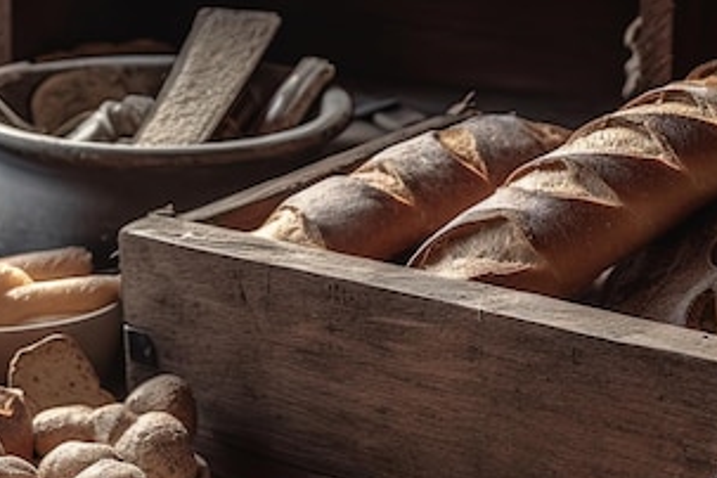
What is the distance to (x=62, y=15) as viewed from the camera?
2.31 meters

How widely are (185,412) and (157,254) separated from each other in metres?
0.14

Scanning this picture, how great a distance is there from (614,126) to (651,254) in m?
0.10

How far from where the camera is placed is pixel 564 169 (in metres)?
1.55

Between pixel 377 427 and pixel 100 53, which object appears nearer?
pixel 377 427

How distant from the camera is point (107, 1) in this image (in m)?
2.39

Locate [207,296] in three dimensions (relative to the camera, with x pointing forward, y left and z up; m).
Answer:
(1.59, 0.12, -0.04)

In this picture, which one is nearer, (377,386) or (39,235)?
(377,386)

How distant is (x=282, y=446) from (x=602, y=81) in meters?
0.84

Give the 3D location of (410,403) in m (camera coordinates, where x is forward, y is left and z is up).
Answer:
(1.49, -0.04, -0.12)

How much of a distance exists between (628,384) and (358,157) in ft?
1.61

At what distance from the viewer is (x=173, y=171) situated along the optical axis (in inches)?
71.3

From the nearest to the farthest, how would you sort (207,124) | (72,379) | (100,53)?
1. (72,379)
2. (207,124)
3. (100,53)

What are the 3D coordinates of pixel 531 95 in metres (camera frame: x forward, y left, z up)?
(2.33, -0.19, 0.16)

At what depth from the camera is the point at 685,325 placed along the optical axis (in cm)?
150

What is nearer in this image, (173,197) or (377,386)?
(377,386)

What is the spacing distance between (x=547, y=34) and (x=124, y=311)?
810 mm

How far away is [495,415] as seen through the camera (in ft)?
4.72

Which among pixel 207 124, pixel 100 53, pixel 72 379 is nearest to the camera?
pixel 72 379

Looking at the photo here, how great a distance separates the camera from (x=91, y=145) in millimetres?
1807

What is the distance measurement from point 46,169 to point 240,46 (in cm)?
30

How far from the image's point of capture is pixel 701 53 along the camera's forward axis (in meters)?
1.79

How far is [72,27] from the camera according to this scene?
7.64 feet
